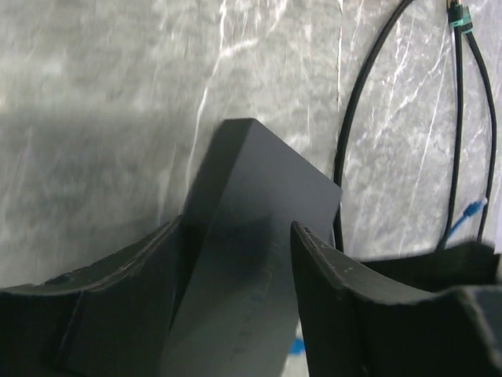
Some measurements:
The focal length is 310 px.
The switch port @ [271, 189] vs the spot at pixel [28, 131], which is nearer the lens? the spot at pixel [28, 131]
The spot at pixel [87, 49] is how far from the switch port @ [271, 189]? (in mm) 108 mm
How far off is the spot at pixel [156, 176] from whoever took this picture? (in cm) 15.4 cm
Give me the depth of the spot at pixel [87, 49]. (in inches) 5.0 in
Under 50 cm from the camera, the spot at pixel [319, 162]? yep
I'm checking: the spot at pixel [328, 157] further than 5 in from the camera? yep
